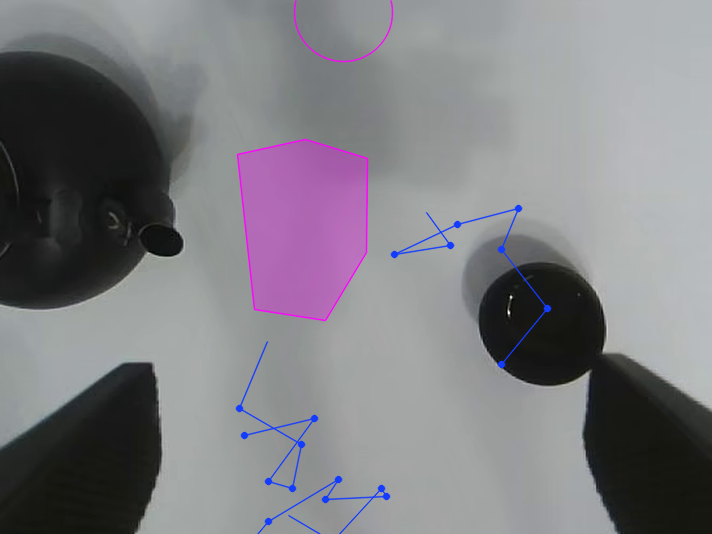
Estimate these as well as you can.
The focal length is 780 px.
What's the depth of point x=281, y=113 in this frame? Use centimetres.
33.3cm.
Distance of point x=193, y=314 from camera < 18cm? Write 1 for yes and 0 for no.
0
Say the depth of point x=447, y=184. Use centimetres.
31.5cm.
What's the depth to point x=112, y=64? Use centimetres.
35.7cm.
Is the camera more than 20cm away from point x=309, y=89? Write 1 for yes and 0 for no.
1
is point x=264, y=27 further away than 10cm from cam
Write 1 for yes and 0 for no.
1
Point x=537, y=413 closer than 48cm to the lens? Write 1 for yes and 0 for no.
1
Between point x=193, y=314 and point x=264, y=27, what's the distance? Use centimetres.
13.3cm.
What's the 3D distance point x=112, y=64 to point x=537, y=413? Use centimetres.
24.1cm.
